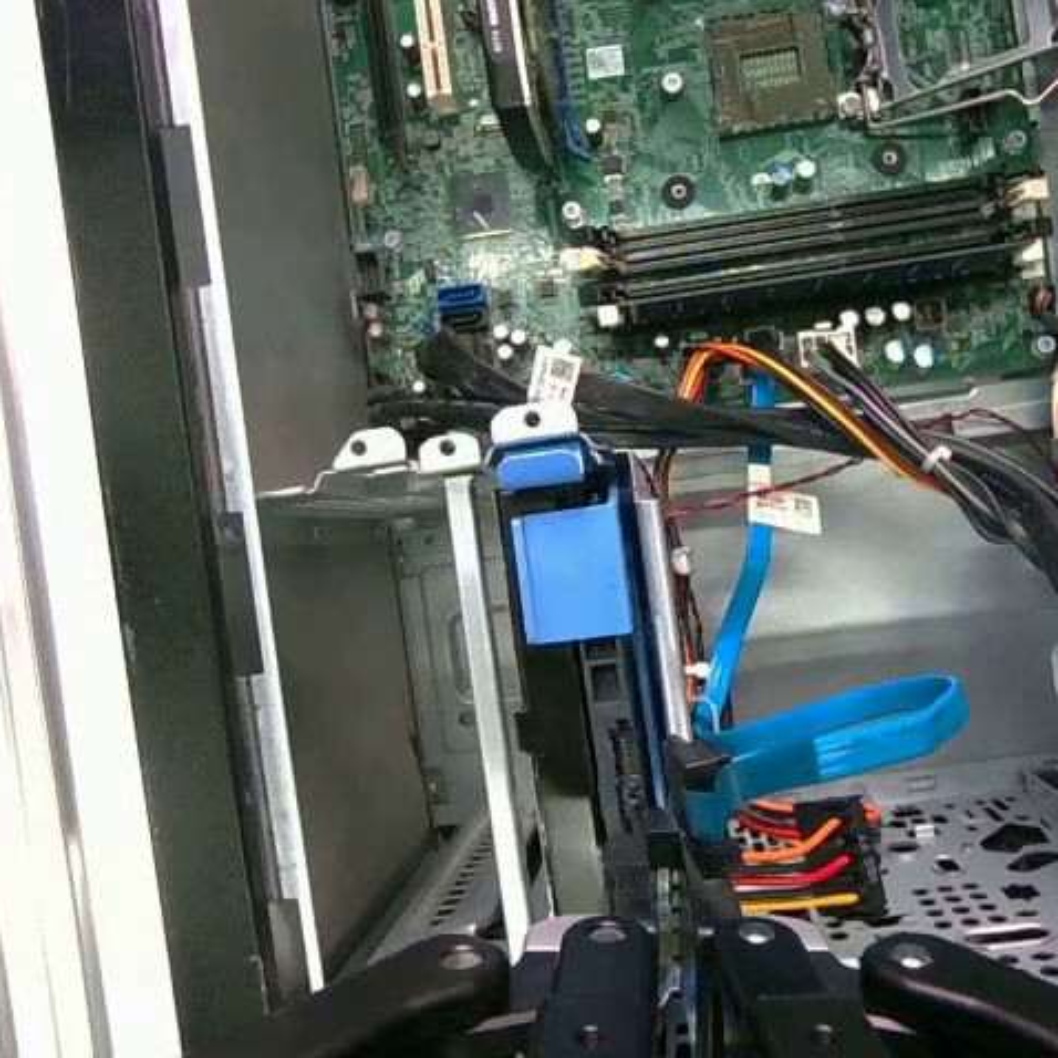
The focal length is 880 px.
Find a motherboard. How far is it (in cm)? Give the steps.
Pixel: (618, 182)
Edge pixels: (345, 196), (1040, 180)
Size in the image = sqrt((1040 - 345)^2 + (196 - 180)^2) = 695 px
Physical size ≈ 24.2 cm
Depth = focal length * physical size / size in the image = 880 * 24.2 / 695 = 30.6 cm
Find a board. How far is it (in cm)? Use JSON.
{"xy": [465, 218], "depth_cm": 32.1}
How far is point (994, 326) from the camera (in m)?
0.308
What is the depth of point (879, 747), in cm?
14.9
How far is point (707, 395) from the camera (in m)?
0.313
